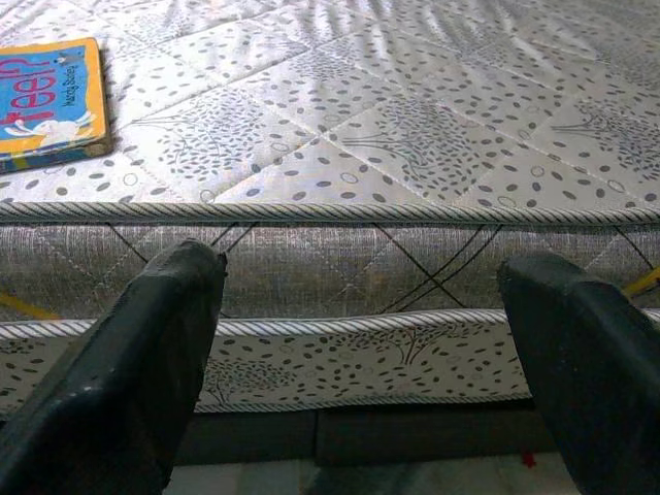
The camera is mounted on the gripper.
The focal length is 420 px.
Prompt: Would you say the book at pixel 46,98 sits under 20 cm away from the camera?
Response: nope

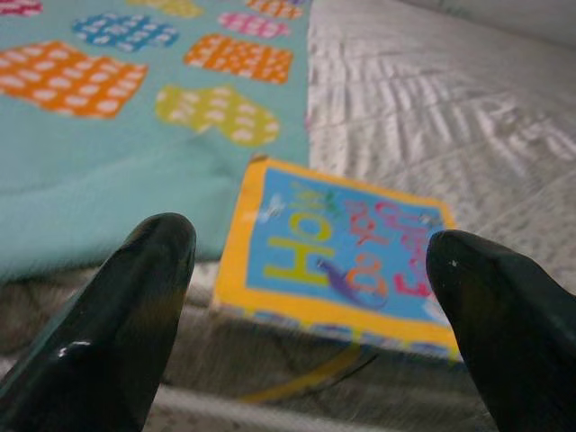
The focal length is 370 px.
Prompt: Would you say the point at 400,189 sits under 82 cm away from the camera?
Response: yep

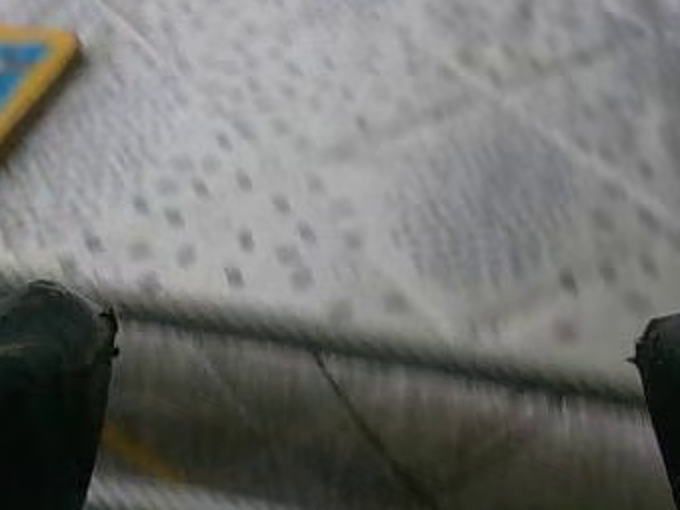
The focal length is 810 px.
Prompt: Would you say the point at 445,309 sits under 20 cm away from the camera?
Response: nope

